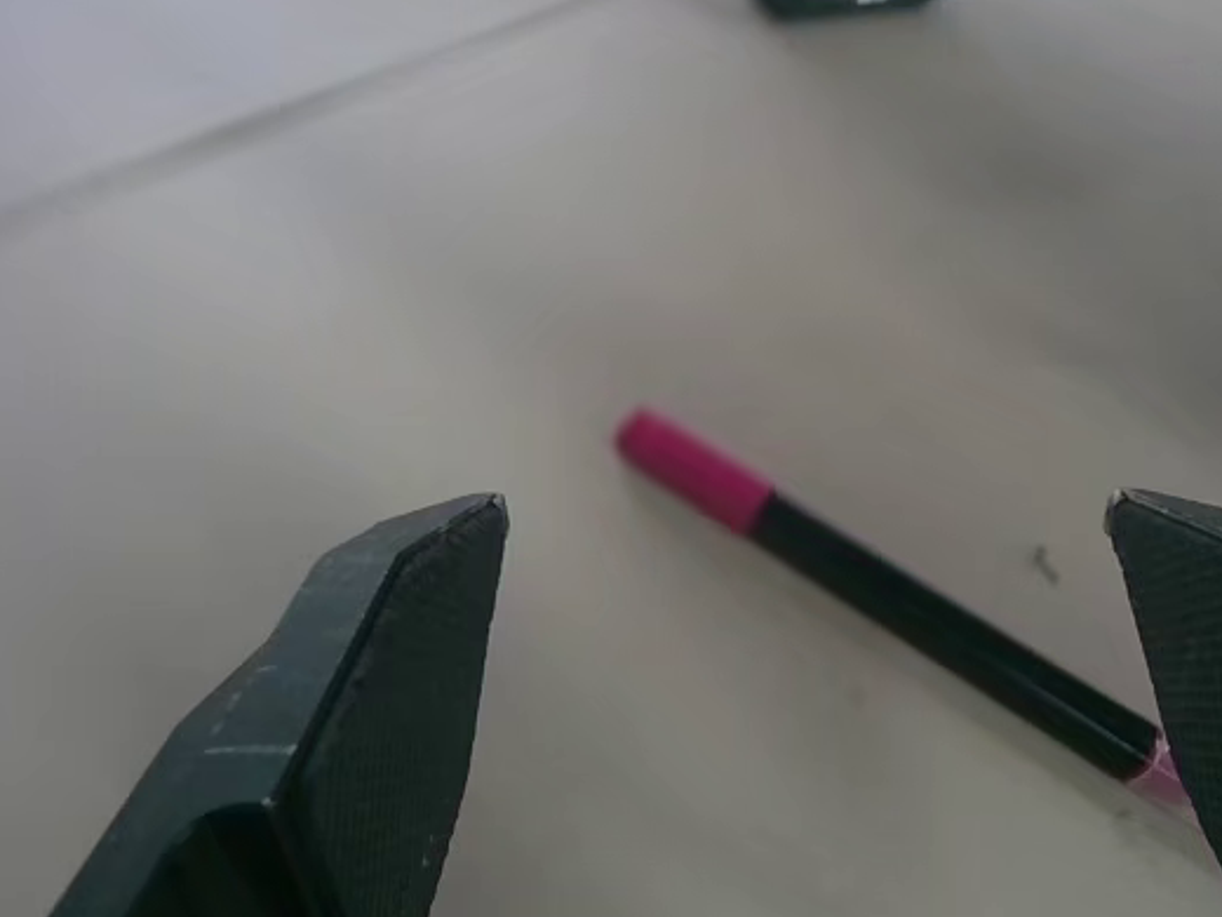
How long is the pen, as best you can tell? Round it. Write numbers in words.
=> Four inches.
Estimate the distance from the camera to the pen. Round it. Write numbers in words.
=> Seven inches.
